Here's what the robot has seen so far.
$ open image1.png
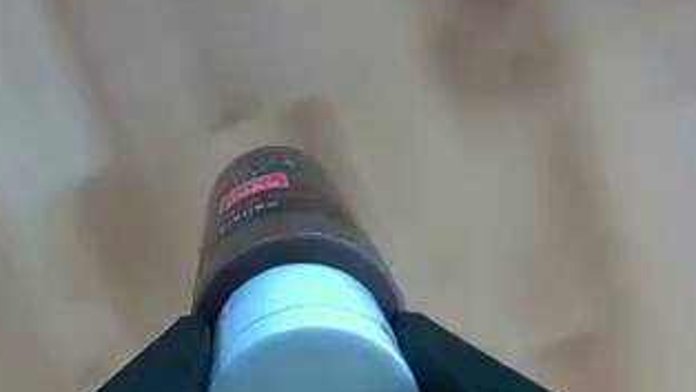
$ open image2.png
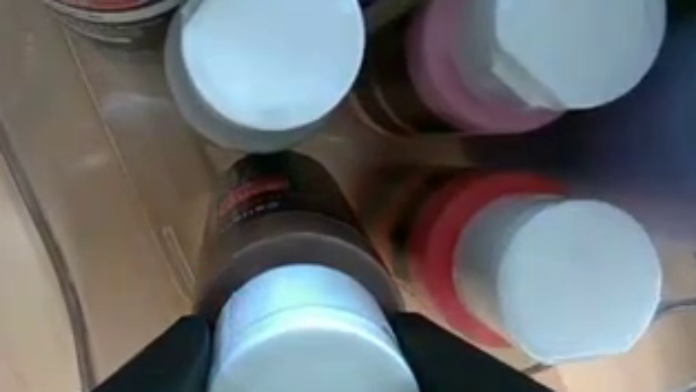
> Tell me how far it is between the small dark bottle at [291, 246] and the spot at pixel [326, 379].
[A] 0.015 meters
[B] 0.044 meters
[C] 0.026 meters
C
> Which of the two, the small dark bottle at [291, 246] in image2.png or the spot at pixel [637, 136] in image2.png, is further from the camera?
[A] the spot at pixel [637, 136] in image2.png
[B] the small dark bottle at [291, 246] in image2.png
A
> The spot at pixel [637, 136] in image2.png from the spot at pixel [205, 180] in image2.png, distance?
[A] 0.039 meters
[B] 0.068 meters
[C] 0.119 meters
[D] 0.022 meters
C
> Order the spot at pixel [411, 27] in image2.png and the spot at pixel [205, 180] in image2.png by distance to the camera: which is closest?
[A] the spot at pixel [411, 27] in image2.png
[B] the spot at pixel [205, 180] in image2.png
A
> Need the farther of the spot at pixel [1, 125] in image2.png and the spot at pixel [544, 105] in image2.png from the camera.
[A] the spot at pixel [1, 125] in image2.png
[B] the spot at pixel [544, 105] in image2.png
A
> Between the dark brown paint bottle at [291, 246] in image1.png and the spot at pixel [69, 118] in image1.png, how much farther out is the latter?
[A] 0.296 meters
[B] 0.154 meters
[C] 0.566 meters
B
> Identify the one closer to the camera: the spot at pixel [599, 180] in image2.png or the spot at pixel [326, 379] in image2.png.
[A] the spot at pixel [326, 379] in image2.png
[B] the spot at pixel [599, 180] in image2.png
A
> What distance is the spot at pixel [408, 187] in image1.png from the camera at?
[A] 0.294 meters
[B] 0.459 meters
A
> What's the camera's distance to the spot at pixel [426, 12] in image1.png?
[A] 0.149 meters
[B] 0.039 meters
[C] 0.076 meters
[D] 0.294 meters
D
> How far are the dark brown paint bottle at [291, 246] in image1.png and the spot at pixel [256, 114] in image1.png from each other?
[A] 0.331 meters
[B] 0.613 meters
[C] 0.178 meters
C
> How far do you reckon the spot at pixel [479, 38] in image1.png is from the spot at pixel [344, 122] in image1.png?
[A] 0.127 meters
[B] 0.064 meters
B
